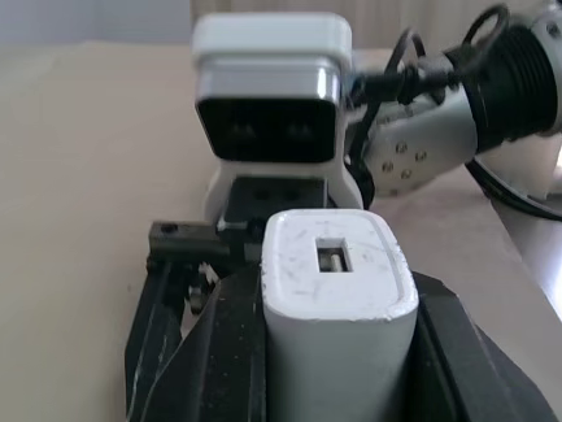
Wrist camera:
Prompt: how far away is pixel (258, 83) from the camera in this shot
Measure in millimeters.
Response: 149

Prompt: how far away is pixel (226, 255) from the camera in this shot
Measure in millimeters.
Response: 183

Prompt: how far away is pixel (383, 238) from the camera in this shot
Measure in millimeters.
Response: 87

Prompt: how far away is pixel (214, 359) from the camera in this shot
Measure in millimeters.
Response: 65

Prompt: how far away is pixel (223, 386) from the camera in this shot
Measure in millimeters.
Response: 60

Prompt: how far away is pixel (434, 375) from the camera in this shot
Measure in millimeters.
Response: 64

